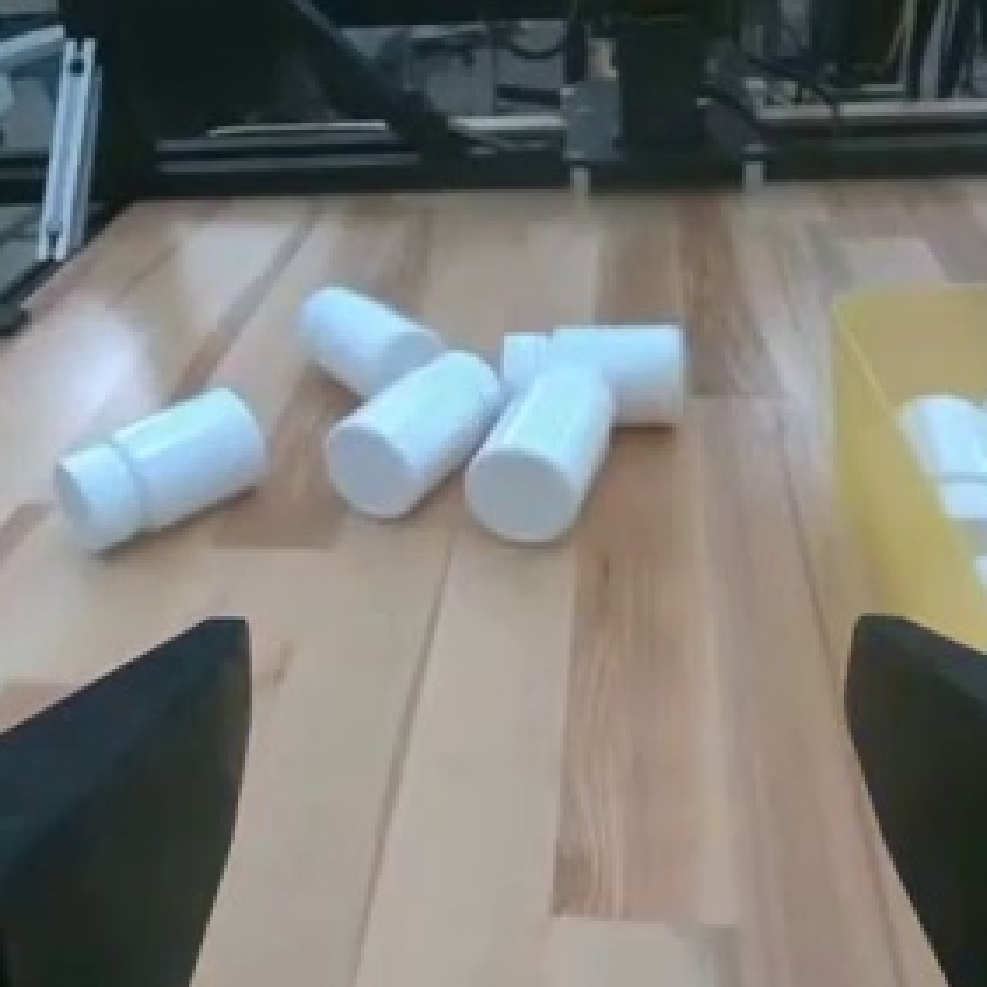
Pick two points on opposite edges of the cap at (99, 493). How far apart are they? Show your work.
Physical span ≈ 3.6 cm
Edge pixels: (84, 448), (116, 545)
Apparent span = √((116 - 84)² + (545 - 448)²) = 102 px
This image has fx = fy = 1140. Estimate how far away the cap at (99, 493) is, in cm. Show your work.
Distance = focal length · physical span / apparent span = 1140 · 3.6 / 102 = 40.2 cm
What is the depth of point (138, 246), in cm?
69.3
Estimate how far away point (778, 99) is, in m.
0.78
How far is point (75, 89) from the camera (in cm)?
73.5
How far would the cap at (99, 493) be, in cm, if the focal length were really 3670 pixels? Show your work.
Distance = focal length · physical span / apparent span = 3670 · 3.6 / 102 = 129.5 cm
